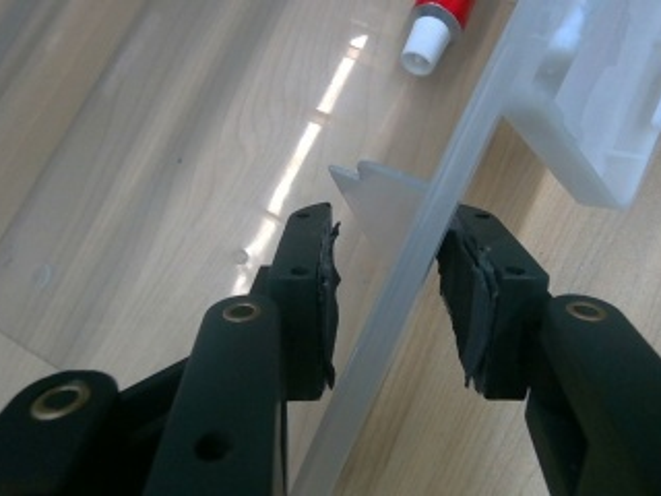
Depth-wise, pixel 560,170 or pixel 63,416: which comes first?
Pixel 63,416
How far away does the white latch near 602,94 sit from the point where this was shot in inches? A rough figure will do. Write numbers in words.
Four inches
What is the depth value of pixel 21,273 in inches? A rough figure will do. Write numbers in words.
Eight inches
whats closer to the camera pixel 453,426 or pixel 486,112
Pixel 486,112
